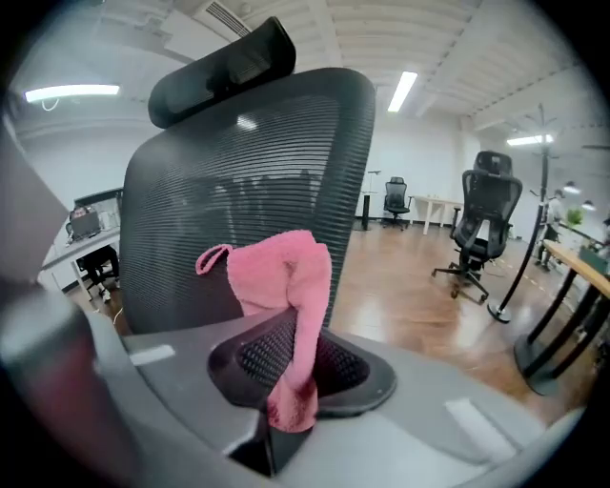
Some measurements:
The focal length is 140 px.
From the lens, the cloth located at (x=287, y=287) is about 100 millimetres away.
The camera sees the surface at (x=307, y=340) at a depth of 92 millimetres.
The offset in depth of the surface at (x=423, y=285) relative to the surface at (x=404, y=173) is -1569 millimetres.
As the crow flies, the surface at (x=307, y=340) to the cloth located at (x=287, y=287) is 43 millimetres.
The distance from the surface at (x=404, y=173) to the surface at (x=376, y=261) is 2448 millimetres.
